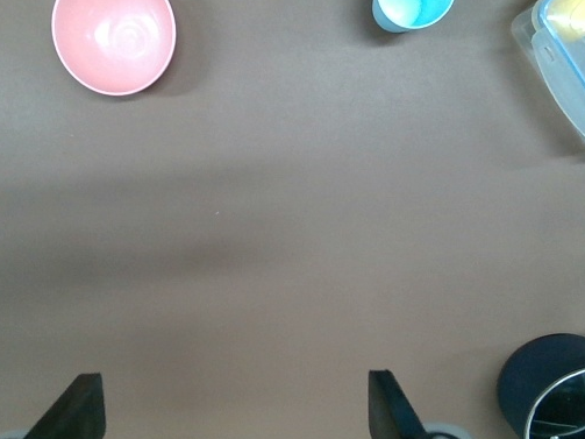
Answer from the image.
The photo places the spot at (498, 71) at a depth of 52.7 centimetres.
In camera coordinates, the spot at (90, 185) has a depth of 55.8 centimetres.
The spot at (144, 28) appears at a camera distance of 50.7 centimetres.
